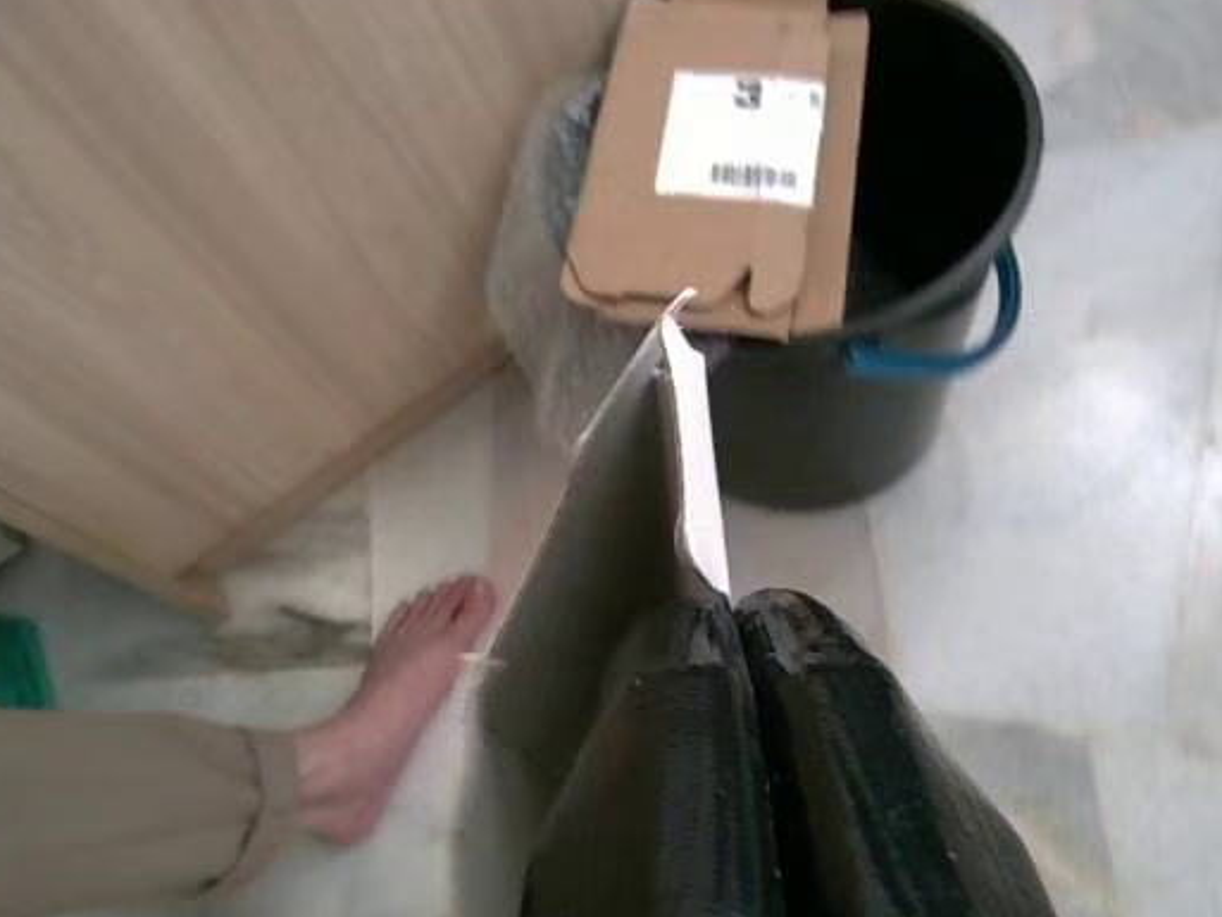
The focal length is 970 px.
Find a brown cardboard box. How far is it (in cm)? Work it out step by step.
Pixel: (720, 170)
Opposite edges: (596, 138), (854, 169)
Span in the image = sqrt((854 - 596)^2 + (169 - 138)^2) = 260 px
Physical span: about 15.9 cm
Depth = focal length * physical span / span in the image = 970 * 15.9 / 260 = 59.3 cm
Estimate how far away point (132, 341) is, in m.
0.630
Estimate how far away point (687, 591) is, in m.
0.098
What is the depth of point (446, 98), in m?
0.631
